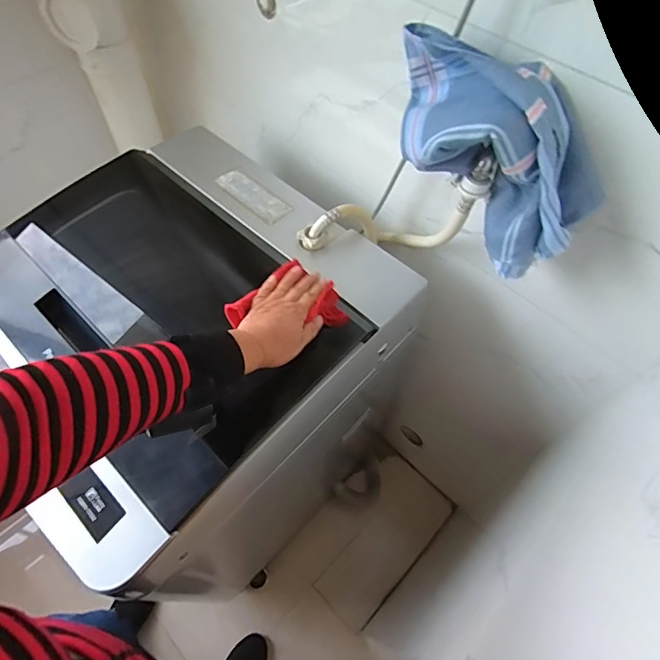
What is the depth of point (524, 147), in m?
0.432
